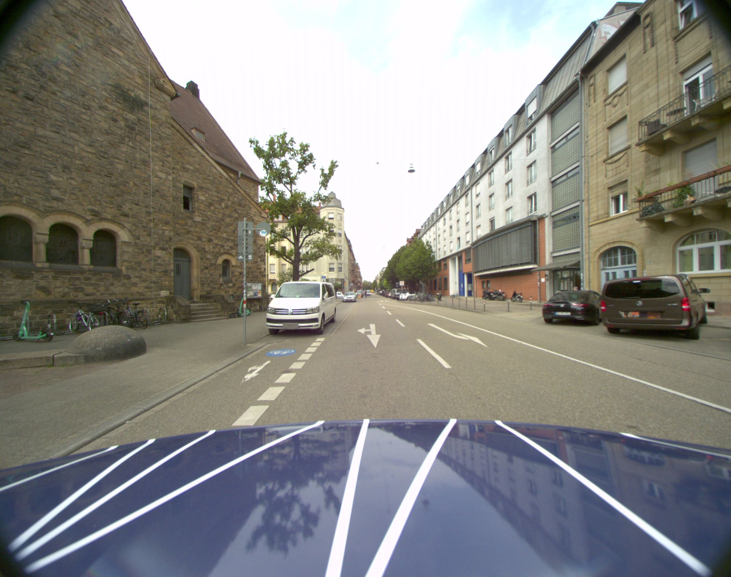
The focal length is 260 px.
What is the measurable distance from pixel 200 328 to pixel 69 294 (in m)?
4.06

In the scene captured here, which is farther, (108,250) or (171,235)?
(171,235)

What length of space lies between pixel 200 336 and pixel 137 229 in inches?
227

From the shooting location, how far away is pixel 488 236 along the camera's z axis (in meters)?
28.2

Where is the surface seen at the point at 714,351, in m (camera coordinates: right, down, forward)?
(8.90, 1.55, 6.58)

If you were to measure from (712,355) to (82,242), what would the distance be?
19151mm

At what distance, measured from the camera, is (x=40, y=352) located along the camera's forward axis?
6686 mm

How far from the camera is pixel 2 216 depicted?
301 inches

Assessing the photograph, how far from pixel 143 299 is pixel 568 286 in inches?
1006

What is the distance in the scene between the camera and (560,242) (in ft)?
65.1

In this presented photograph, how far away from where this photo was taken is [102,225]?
9.64 m

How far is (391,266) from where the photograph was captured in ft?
238

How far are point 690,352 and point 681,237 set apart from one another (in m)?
8.64

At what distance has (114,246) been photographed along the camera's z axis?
10190 mm

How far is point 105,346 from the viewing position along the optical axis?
558 centimetres

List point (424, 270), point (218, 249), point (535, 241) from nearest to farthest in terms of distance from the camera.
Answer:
1. point (218, 249)
2. point (535, 241)
3. point (424, 270)

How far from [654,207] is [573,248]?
6.23m

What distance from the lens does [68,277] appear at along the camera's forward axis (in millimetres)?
8832

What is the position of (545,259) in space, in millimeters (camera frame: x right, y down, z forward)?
(14646, -2568, 21050)

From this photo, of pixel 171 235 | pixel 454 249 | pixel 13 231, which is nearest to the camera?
pixel 13 231

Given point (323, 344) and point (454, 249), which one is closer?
point (323, 344)

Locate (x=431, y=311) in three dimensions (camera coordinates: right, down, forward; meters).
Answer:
(5.13, 1.58, 20.28)

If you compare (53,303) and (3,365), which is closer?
(3,365)
